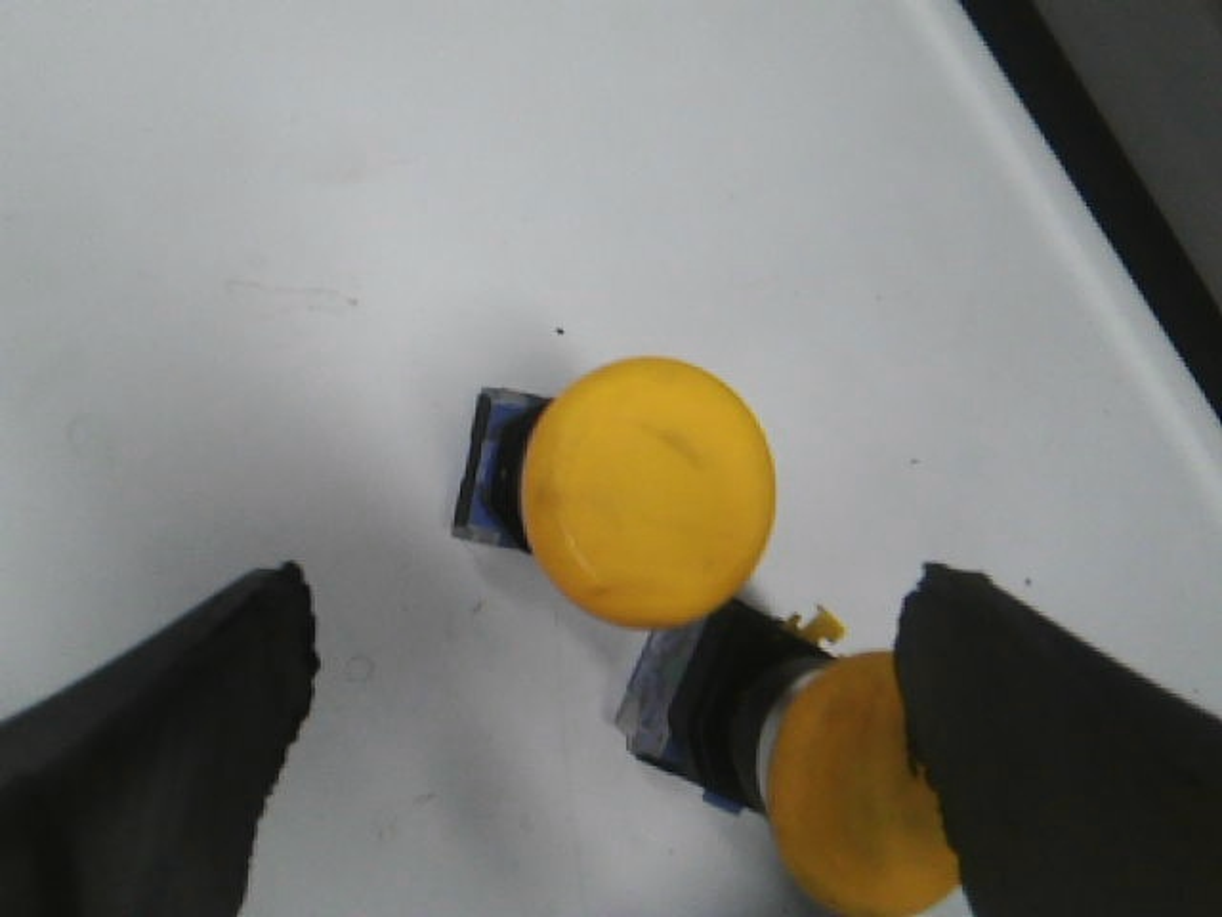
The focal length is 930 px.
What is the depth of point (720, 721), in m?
0.17
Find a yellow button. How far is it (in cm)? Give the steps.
Position in the image: (646, 472)
Edge pixels: (648, 358), (648, 625)
Span in the image = 625 − 358 = 267 px
Physical span ≈ 3.9 cm
Depth = focal length × physical span ÷ span in the image = 930 × 3.9 ÷ 267 = 13.6 cm
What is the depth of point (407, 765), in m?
0.19
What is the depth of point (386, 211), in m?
0.20
